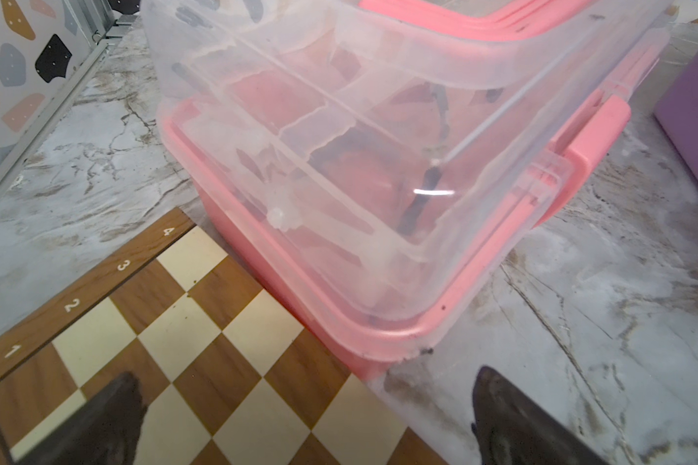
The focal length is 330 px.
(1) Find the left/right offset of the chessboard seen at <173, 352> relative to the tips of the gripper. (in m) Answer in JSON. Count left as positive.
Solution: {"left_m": 0.056}
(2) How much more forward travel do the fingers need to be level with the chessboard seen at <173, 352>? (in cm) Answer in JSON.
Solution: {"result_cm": 3.4}
